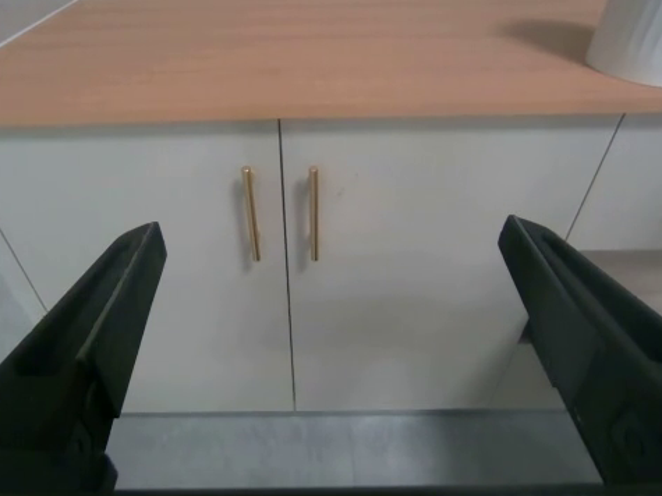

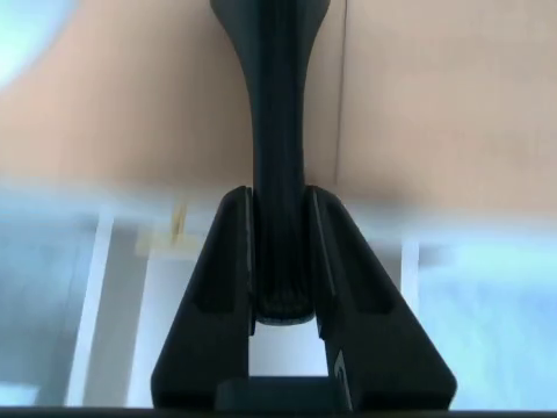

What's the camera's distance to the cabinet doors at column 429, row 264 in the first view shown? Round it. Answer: 0.69 meters
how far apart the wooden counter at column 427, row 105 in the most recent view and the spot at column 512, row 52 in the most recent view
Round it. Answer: 0.04 meters
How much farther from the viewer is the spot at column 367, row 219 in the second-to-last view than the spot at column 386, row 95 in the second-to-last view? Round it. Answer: 0.10 meters
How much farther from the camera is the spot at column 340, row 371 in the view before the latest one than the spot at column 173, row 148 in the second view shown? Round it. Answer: 0.71 meters
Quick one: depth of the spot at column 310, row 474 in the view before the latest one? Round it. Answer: 0.98 meters
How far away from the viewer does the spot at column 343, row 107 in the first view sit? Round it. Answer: 0.51 meters
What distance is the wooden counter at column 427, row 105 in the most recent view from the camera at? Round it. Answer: 0.16 meters
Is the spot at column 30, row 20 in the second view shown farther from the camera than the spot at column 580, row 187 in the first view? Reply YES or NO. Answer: NO
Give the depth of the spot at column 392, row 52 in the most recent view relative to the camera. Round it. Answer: 0.17 meters
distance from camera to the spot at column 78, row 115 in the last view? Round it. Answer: 0.16 meters
